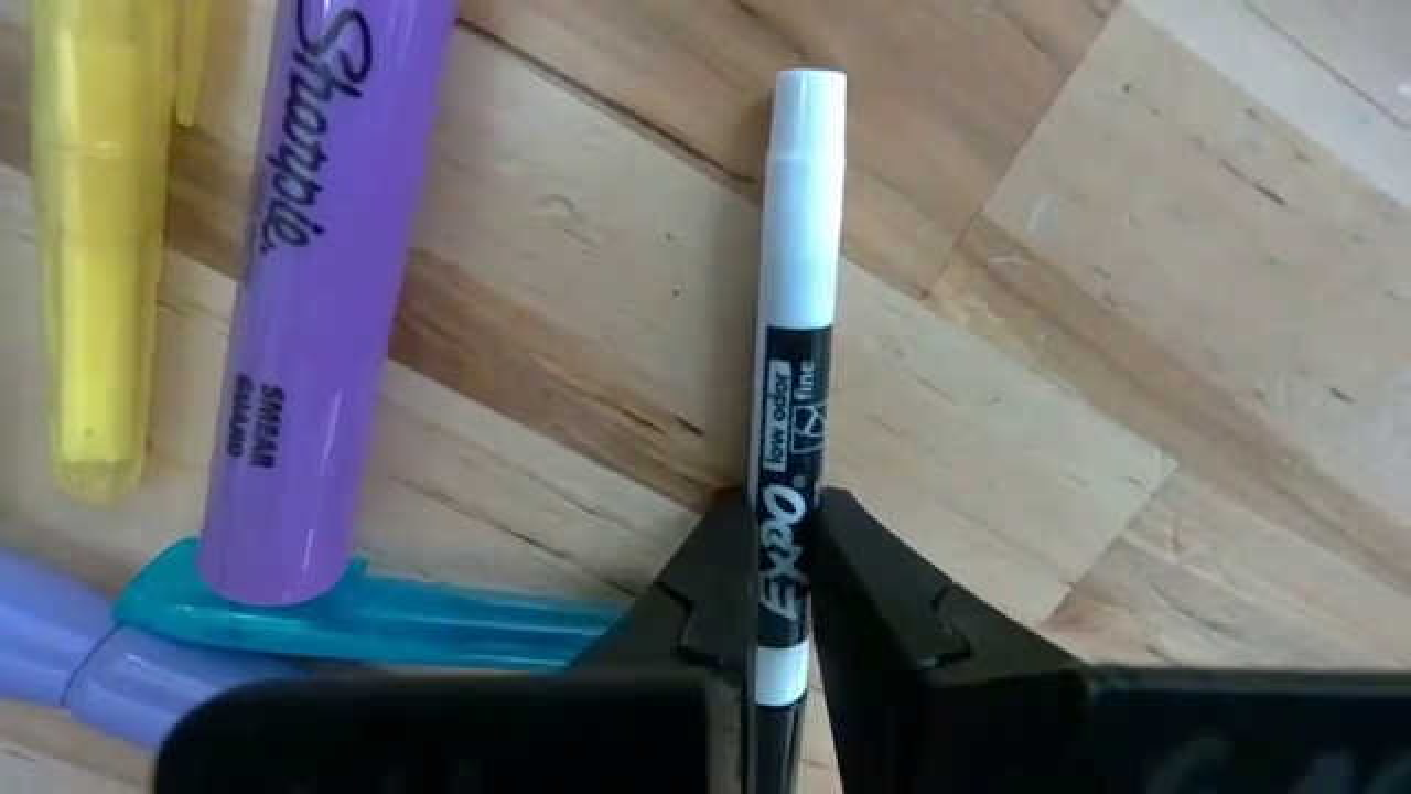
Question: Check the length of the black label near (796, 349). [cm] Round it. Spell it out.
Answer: Four centimetres.

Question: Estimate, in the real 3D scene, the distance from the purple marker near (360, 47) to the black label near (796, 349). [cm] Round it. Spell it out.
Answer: Six centimetres.

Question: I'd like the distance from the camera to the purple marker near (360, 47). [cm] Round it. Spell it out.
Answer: Seven centimetres.

